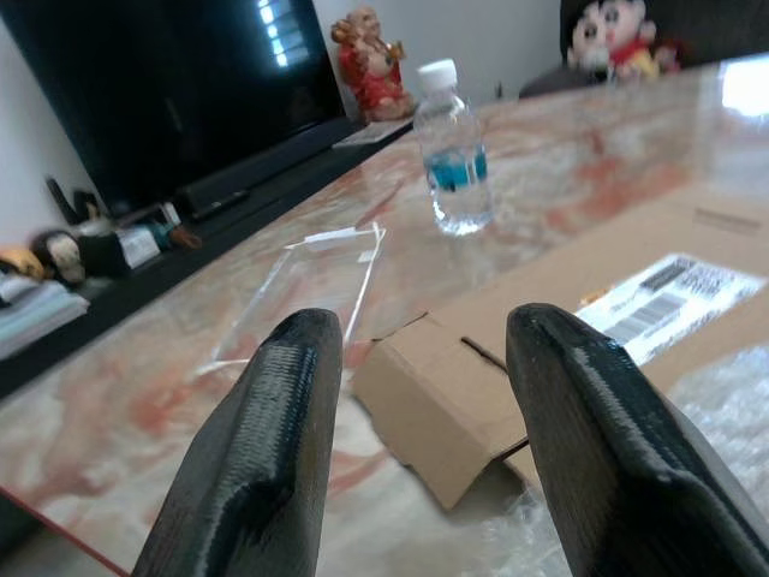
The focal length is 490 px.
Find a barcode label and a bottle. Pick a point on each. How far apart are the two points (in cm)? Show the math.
Barcode label: at (666, 305), depth ≈ 24.8 cm
Bottle: at (447, 126), depth ≈ 38.5 cm
Difference across the image ≈ 16.6 cm
Depth difference = 38.5 - 24.8 = 13.7 cm
Straight-line distance = √(difference across the image² + depth difference²) = √(16.6² + 13.7²) = 21.5 cm
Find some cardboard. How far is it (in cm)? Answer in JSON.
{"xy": [439, 402], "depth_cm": 22.4}
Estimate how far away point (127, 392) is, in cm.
34.0
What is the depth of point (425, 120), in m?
0.391
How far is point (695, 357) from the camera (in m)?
0.214
